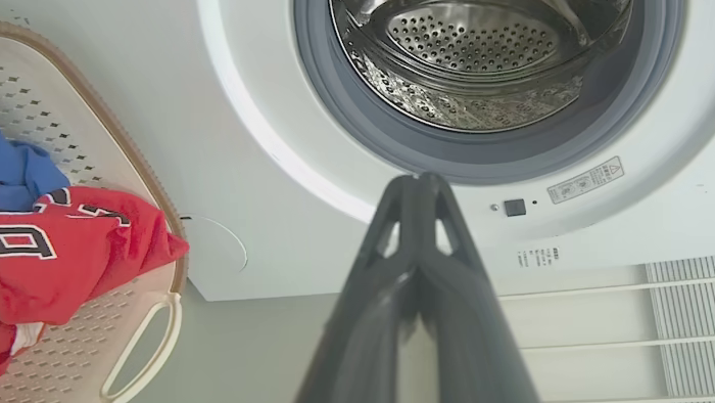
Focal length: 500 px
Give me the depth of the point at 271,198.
59.6 cm.
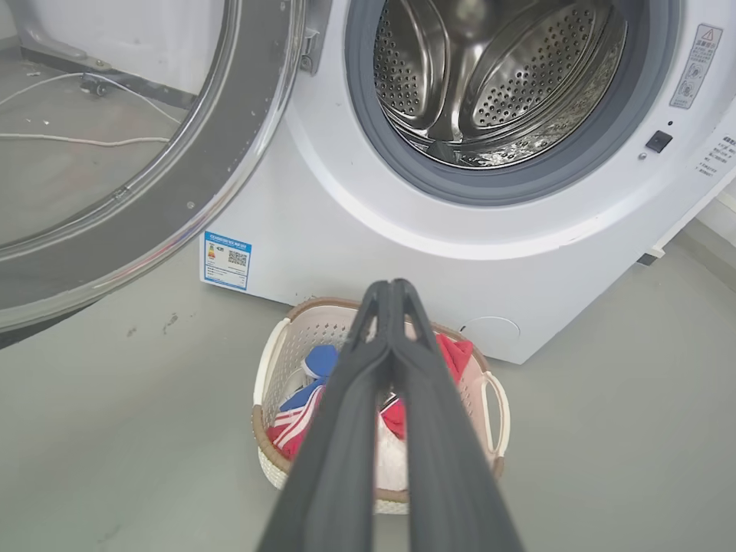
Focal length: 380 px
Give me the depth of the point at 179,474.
48.3 cm.
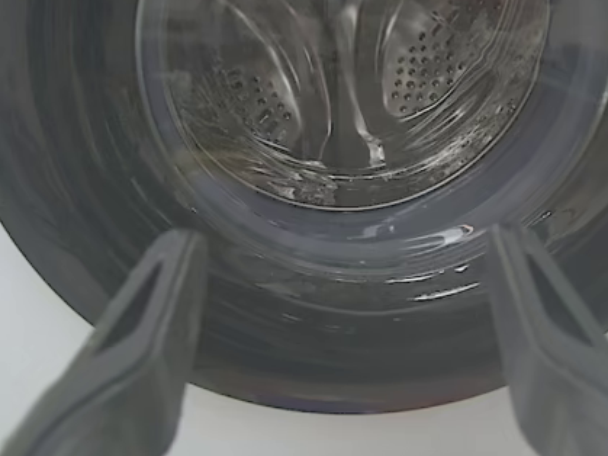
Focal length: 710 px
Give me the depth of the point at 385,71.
48.9 cm.
